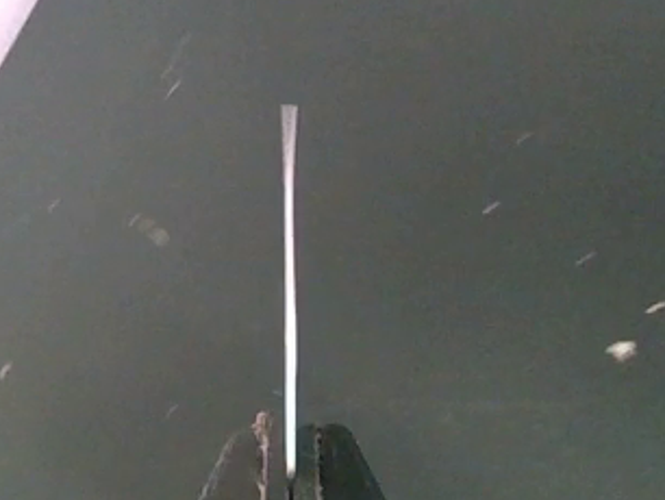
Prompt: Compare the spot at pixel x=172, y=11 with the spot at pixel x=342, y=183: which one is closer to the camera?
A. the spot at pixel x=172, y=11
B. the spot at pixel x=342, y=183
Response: B

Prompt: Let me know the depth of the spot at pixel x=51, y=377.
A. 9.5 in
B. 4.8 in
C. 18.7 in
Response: C

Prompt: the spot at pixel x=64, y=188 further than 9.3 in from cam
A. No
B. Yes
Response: B

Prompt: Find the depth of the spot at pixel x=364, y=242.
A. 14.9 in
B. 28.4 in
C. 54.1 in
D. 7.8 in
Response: A

